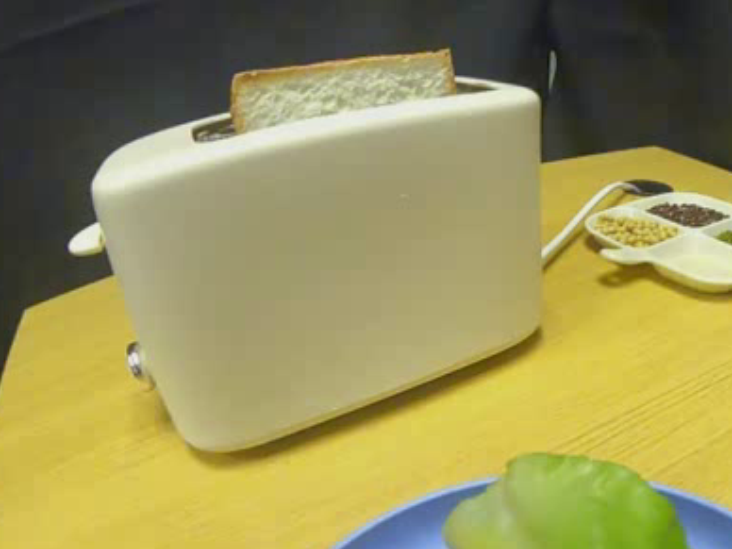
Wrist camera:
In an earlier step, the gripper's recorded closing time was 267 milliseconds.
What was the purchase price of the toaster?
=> The price of the toaster cannot be determined from the photo.
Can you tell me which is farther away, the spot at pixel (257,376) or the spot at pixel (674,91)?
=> the spot at pixel (674,91)
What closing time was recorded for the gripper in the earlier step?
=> 267 milliseconds.
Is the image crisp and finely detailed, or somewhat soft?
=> Somewhat soft.
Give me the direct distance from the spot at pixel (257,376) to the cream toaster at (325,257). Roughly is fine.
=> 3 inches
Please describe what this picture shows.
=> A cream toaster holding a slice of bread stands on a wooden table, with a green item on a blue plate in front and a divided white dish of small foods behind it.
